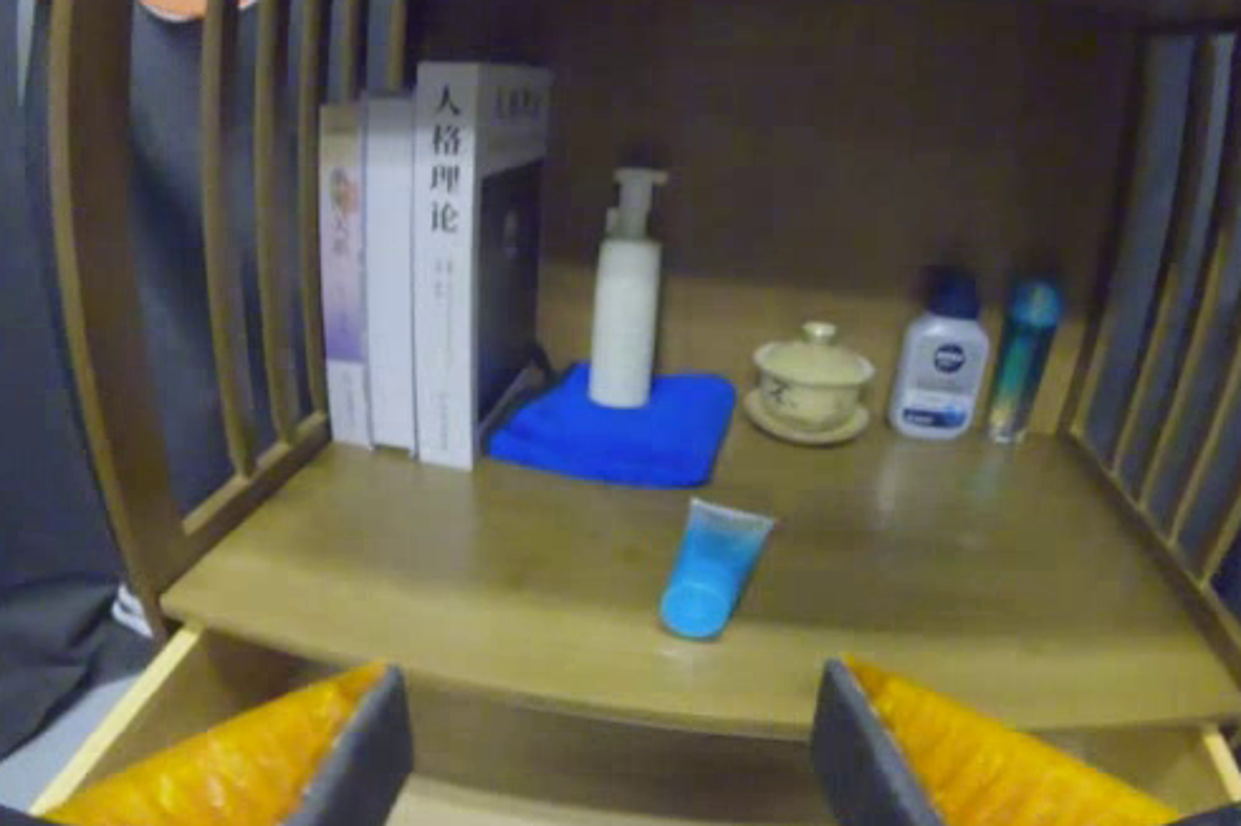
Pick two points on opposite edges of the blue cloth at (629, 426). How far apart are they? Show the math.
Physical span ≈ 13.8 cm
Endpoints: (509, 417), (723, 434)
Span in the image = √((723 - 509)² + (434 - 417)²) = 215 px
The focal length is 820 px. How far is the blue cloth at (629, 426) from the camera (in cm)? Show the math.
Distance from the camera = focal length · physical span / span in the image = 820 · 13.8 / 215 = 52.6 cm
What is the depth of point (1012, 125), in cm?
49.7
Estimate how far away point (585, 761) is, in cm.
39.0
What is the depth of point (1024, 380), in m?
0.547
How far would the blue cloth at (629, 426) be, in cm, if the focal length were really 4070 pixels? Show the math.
Distance from the camera = focal length · physical span / span in the image = 4070 · 13.8 / 215 = 261.2 cm
